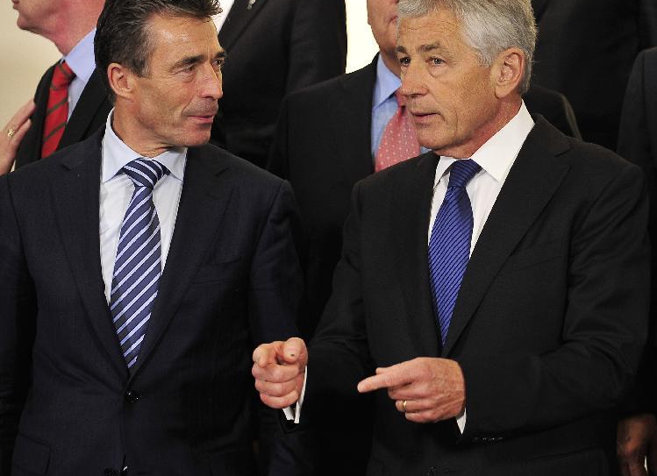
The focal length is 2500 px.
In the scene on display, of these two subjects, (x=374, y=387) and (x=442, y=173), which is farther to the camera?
(x=442, y=173)

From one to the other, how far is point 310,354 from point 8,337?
2.81 feet

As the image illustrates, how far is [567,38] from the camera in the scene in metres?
7.40

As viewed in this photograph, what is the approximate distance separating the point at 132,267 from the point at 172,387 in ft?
0.95

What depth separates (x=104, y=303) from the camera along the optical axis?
17.8ft

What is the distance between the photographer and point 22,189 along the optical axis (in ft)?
19.0

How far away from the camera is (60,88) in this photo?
7.50m

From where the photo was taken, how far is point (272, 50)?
25.7ft

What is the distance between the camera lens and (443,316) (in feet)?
16.7

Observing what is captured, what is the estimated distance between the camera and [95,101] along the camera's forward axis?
7061mm

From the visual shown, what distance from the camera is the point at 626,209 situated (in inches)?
197

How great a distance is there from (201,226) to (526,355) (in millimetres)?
1130

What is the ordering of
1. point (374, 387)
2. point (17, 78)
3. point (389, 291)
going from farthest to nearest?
point (17, 78) > point (389, 291) > point (374, 387)

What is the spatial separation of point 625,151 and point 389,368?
2.11 m

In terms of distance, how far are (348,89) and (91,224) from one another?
1.57 meters

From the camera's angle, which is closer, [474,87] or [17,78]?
[474,87]

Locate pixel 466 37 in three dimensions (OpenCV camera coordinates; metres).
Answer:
(0.29, -0.43, 5.33)

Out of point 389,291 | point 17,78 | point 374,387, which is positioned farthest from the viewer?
point 17,78

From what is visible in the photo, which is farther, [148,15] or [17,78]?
[17,78]

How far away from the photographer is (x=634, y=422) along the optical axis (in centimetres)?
622

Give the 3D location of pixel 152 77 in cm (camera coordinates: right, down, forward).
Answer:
(-42, -38, 593)

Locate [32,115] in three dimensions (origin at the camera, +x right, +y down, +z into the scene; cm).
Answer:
(-90, -37, 762)

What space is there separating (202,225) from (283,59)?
236cm
